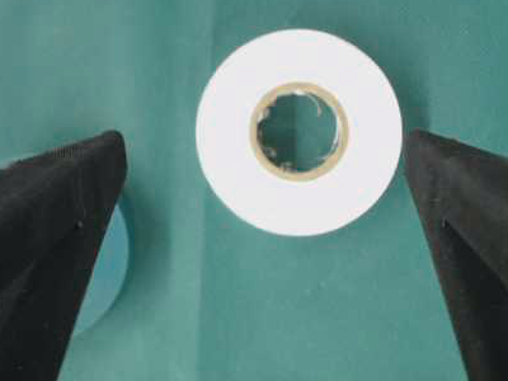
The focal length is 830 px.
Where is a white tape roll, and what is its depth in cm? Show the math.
Location: (286, 202)
Edges: (253, 40), (345, 224)
Apparent size = √((345 - 253)² + (224 - 40)²) = 206 px
True size ≈ 7.5 cm
Depth = focal length · true size / apparent size = 830 · 7.5 / 206 = 30.2 cm
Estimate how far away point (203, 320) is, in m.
0.321
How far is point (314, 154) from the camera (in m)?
0.318
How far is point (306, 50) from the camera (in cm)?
30.1
